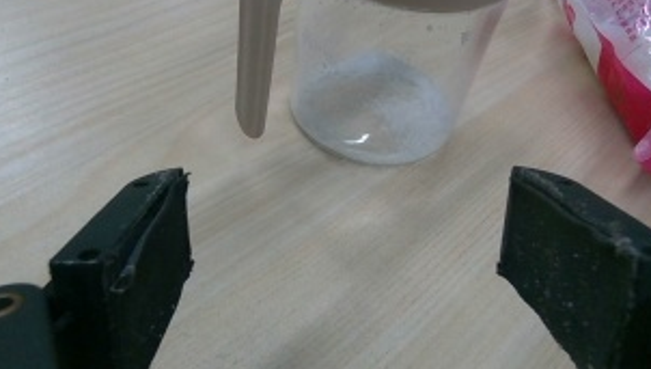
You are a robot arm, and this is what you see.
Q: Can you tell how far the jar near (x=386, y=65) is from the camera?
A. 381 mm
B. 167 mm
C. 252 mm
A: B.
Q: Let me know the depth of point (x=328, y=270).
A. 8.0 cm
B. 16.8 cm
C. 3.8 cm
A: B.
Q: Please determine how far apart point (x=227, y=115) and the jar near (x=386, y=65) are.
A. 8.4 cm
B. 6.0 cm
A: A.
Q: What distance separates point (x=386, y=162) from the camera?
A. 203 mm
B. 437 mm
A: A.
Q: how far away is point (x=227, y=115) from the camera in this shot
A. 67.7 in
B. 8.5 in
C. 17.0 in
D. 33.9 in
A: B.
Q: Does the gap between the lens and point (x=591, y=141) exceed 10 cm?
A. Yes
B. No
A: A.
